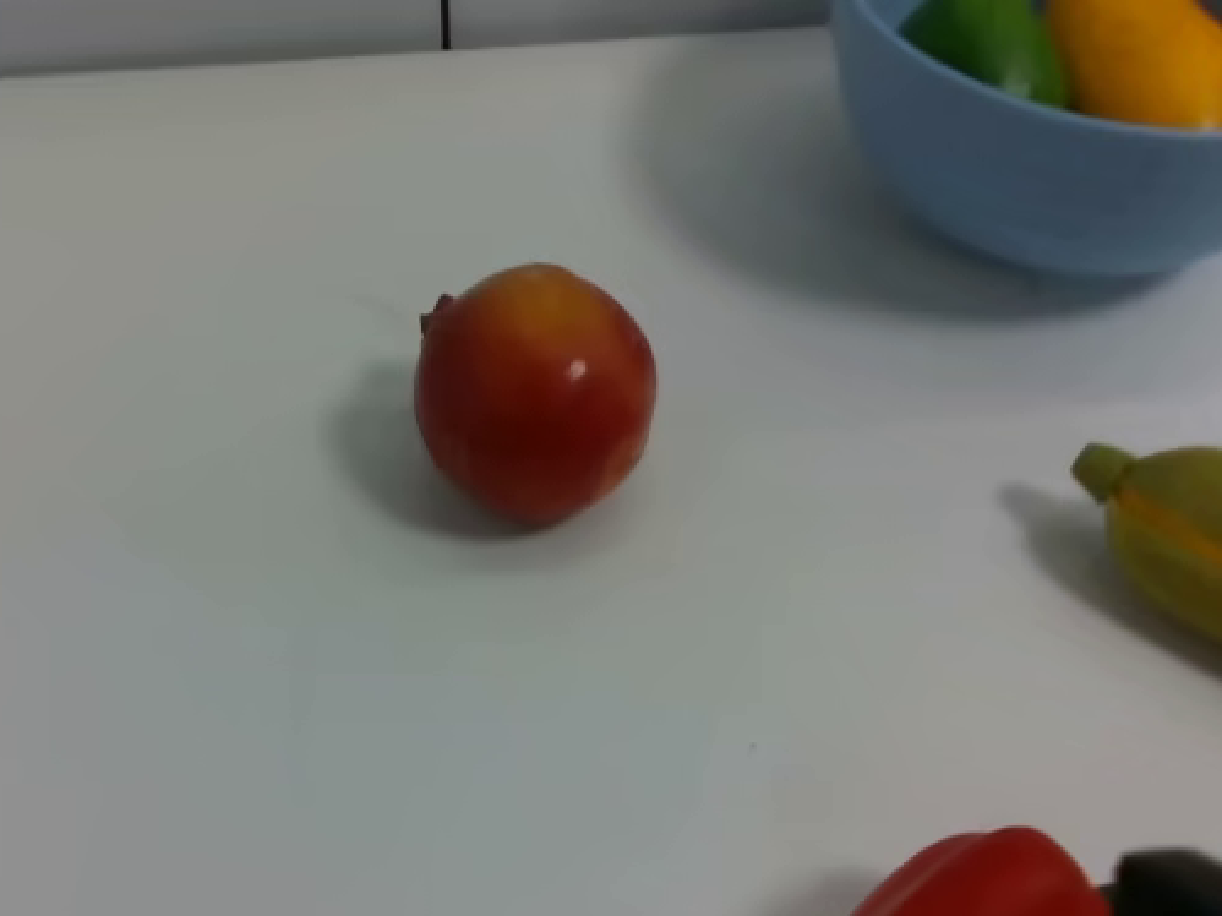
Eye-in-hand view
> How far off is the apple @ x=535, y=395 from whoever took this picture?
Around 42.5 cm.
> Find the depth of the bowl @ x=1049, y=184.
Close to 45.8 cm.
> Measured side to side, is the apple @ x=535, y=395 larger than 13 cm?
No
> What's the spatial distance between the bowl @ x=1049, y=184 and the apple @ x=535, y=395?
I get 17.5 cm.
